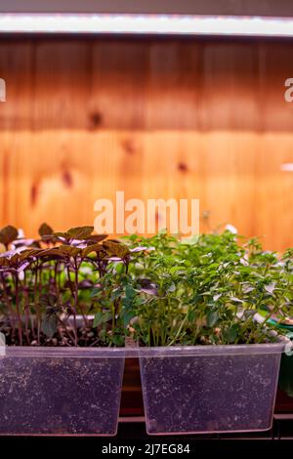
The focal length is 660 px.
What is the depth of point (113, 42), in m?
0.795
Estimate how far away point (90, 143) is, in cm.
80.8
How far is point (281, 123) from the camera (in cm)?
80.3
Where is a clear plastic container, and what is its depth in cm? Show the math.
Position in the image: (209, 388)
Opposite edges: (143, 394), (275, 382)
Apparent size = √((275 − 143)² + (394 − 382)²) = 133 px
Physical size ≈ 11.0 cm
Distance = focal length × physical size / apparent size = 660 × 11.0 / 133 = 54.6 cm
